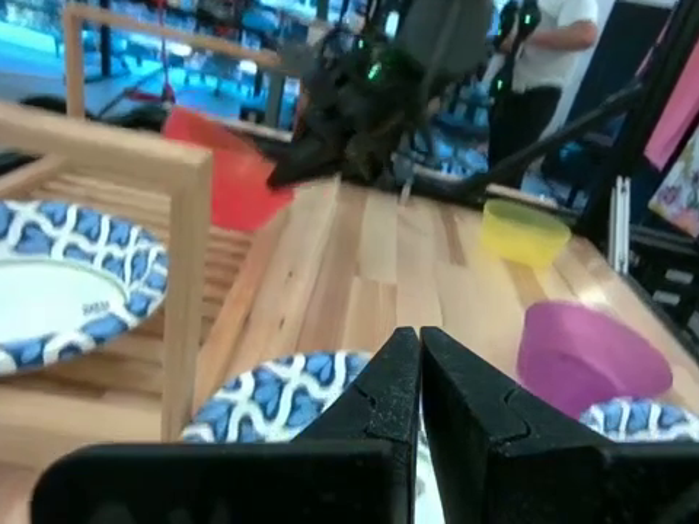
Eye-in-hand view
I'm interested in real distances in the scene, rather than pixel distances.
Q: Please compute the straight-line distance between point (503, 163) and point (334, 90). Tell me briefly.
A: ~471mm
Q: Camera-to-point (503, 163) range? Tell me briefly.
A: 755mm from the camera.
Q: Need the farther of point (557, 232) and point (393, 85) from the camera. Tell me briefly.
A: Point (557, 232), I'd say.
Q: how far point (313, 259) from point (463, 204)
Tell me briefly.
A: 370mm or so.
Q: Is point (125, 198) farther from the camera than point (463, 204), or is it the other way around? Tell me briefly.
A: Looks like point (463, 204).
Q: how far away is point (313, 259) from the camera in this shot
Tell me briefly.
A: 495mm.
